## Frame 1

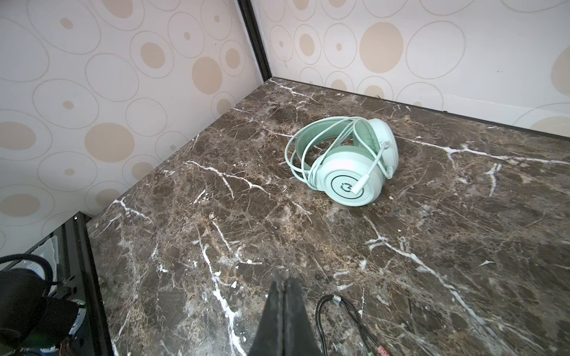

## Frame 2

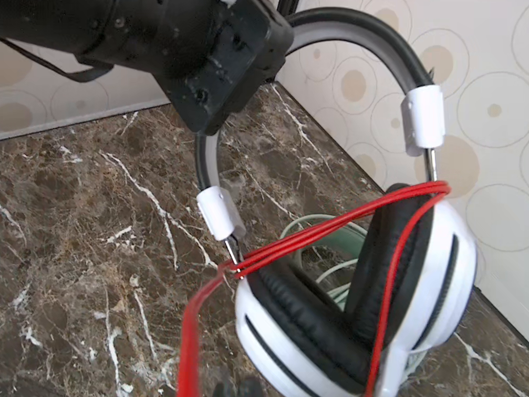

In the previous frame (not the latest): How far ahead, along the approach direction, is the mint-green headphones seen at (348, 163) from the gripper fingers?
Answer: Approximately 0.206 m.
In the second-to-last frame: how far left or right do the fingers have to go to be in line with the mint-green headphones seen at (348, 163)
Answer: 0.096 m right.
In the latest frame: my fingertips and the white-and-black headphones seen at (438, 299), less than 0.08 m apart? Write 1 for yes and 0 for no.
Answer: 0
